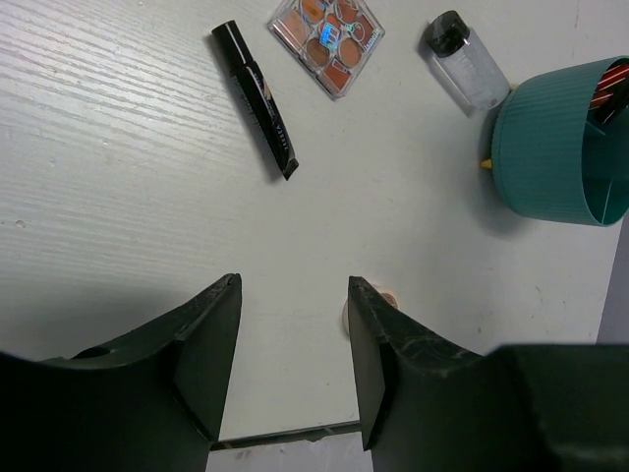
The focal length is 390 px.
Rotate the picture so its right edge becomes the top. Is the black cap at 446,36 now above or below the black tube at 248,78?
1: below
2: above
2
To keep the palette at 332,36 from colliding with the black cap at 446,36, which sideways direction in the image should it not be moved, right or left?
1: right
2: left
1
